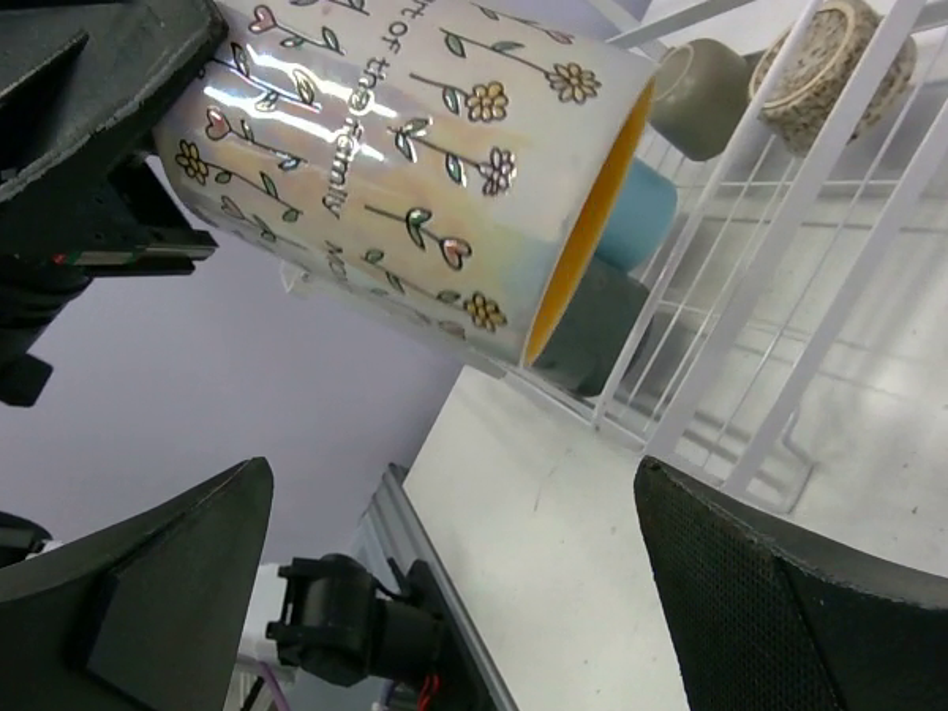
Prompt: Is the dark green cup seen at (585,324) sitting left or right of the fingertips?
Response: Easy: right.

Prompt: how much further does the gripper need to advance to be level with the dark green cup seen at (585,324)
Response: About 8 inches, forward only.

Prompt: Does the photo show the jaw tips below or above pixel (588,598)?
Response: In the photo, the jaw tips are above pixel (588,598).

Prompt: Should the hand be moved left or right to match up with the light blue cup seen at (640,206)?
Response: It's right for the light blue cup seen at (640,206).

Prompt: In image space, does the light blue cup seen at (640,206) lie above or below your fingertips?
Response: The light blue cup seen at (640,206) appears above the fingertips in the picture.

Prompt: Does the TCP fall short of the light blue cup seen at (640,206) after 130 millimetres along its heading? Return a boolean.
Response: true

